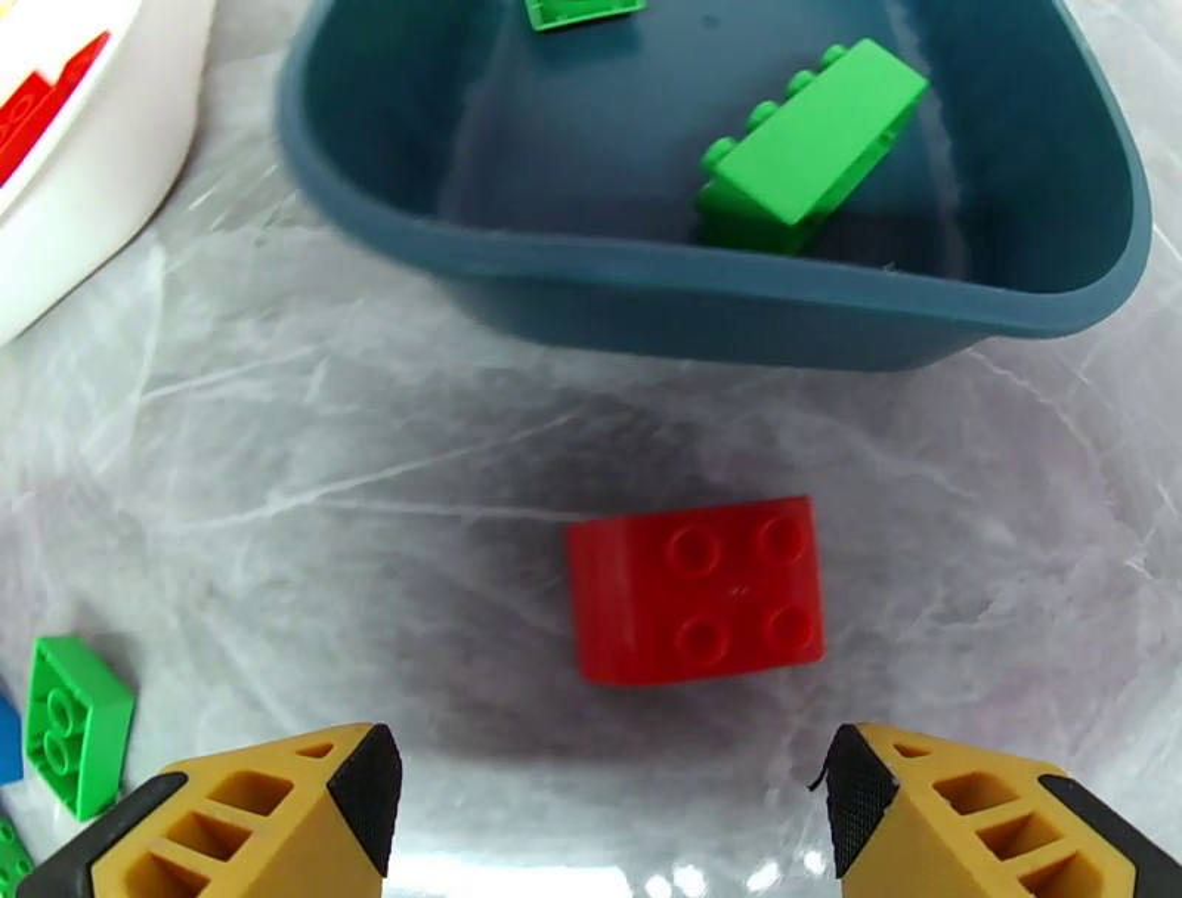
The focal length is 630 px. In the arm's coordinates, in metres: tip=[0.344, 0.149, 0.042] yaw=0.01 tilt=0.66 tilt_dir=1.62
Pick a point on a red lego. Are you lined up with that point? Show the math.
Red lego: at (695, 594)
Spot straight below the gripper: (622, 713)
Gap right in the picture ≈ 0.013 m
Gap up in the picture ≈ 0.026 m
Picture right, in the arm's axes = (cos(yaw), sin(yaw)) = (cos(0.01), sin(0.01)) = (1.000, 0.010)
Picture up, in the arm's axes = (-sin(yaw), cos(yaw)) = (-0.010, 1.000)
Move = gap right × picture right + gap up × picture up = 0.013 × (1.000, 0.010) + 0.026 × (-0.010, 1.000) = (0.013, 0.026) m
Goal = tip + move = (0.344, 0.149) + (0.013, 0.026) = (0.357, 0.175) m
Length of the move = √(0.013² + 0.026²) = 0.029 m
Lined up (within 0.02 m)? 0.029 ≥ 0.02, so no
